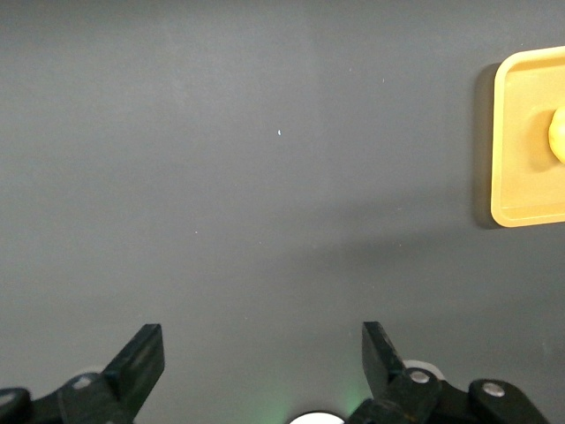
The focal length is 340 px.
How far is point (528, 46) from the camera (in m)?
0.512
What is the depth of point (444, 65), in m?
0.519
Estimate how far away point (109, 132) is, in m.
0.549
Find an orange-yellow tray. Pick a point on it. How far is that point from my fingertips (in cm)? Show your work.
Where the fingertips would meet: pixel (263, 345), depth ≈ 16.4 cm
Orange-yellow tray: pixel (528, 174), depth ≈ 55.5 cm
Ahead = object depth - fingertip depth = 55.5 - 16.4 = 39.1 cm
Right of the fingertips ≈ 40.8 cm
Down from the fingertips ≈ -13.0 cm
Distance = √(ahead² + right² + down²) = √(39.1² + 40.8² + (-13.0)²) = 58.0 cm
